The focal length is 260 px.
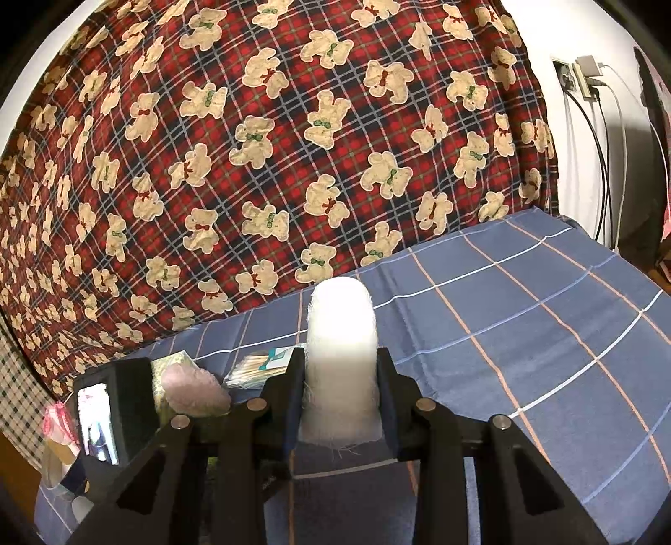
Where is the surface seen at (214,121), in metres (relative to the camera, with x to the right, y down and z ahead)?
(-0.166, -0.224, 0.262)

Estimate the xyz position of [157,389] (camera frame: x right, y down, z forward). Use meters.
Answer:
(-0.200, 0.110, 0.216)

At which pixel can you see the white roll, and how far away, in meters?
[340,356], 0.105 meters

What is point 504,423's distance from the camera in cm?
6.2

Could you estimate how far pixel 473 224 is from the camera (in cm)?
38.0

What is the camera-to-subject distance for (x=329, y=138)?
30.5cm

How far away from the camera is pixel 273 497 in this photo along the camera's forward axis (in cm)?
14.5

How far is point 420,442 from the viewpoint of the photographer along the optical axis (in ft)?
0.211

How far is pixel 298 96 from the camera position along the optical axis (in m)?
0.269

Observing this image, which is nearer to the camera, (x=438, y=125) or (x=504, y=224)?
(x=438, y=125)

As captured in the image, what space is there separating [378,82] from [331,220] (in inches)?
8.54

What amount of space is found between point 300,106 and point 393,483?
0.409 metres

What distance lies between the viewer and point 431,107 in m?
0.280

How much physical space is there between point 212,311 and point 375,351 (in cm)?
39.3

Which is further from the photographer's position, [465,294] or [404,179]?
[404,179]

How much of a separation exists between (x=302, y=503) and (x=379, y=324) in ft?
0.647

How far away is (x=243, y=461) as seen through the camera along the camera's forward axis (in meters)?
0.052

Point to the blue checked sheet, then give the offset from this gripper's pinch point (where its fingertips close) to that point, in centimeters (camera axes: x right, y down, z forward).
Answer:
(524, 314), offset (18.2, -1.2, 7.6)

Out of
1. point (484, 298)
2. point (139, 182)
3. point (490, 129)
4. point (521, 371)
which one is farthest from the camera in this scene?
point (490, 129)
